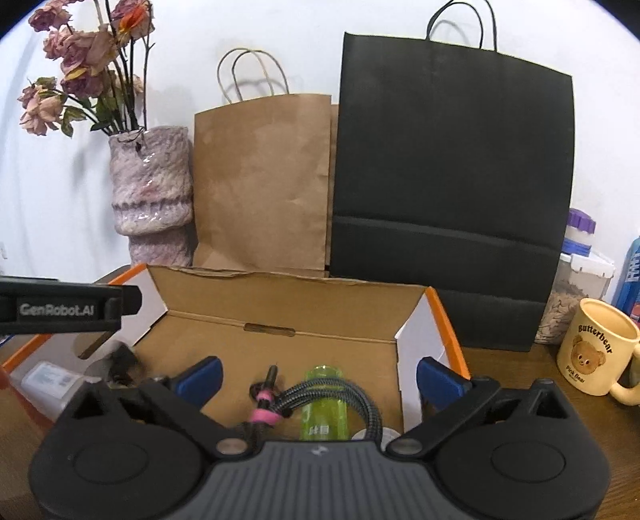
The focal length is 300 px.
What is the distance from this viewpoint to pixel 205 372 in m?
0.110

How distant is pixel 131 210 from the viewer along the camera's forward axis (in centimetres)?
33.6

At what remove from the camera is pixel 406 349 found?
27.1 centimetres

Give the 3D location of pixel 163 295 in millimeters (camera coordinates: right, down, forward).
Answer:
(-197, 8, 335)

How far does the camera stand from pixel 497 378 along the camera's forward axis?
25.6 centimetres

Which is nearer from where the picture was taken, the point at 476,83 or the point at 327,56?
the point at 476,83

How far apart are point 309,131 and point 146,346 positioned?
0.306 metres

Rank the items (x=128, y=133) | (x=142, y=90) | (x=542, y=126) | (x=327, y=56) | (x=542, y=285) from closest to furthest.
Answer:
(x=542, y=126), (x=542, y=285), (x=128, y=133), (x=327, y=56), (x=142, y=90)

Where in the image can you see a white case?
(48, 380)

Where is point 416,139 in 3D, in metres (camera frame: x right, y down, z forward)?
(0.089, -0.141, 0.245)

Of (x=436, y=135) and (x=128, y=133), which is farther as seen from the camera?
(x=128, y=133)

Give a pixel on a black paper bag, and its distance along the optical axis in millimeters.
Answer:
(452,192), 255 millimeters

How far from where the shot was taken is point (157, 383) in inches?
3.17

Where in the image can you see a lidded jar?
(576,280)

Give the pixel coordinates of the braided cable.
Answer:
(332, 394)

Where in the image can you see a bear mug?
(596, 348)

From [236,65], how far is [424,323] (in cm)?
43.2

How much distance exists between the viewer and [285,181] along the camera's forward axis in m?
0.334

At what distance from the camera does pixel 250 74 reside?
0.342 m

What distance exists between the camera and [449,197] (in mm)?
258

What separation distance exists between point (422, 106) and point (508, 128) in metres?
0.088

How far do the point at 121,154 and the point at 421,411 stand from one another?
444 mm
